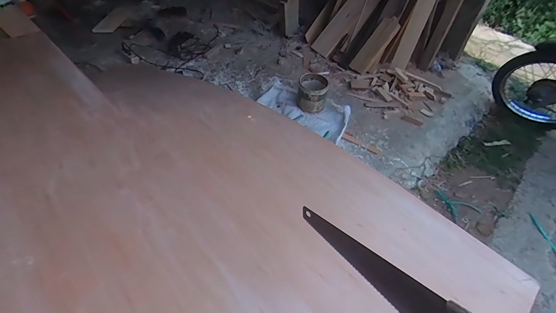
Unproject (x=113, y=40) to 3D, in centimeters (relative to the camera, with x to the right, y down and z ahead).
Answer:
(-130.0, -91.8, 221.6)

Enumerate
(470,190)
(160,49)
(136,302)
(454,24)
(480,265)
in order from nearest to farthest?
(136,302), (480,265), (470,190), (454,24), (160,49)

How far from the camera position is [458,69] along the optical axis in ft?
6.65

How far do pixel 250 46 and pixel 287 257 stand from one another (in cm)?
185.9

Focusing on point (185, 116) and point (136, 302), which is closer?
point (136, 302)

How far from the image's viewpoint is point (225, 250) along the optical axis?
759mm

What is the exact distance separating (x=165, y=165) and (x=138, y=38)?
1.68m

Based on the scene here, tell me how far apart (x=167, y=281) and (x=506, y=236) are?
4.778ft

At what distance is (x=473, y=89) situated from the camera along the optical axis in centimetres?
191.1

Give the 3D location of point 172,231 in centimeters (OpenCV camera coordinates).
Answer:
(-29.5, 20.9, 78.9)

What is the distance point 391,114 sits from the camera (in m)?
1.70

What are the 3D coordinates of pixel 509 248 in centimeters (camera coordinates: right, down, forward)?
(104.3, 41.5, 126.8)

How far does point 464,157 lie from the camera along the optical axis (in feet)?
5.40

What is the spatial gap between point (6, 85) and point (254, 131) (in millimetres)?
1131

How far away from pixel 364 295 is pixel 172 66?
1.90m

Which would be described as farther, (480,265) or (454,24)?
(454,24)

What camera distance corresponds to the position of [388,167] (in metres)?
1.45

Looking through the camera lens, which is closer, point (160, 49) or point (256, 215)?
point (256, 215)

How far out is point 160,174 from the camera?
0.90m

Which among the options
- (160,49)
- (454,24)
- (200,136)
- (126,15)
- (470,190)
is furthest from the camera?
(126,15)

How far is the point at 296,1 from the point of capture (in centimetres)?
210.0

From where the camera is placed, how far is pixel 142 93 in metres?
1.28

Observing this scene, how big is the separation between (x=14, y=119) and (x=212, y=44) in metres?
1.43
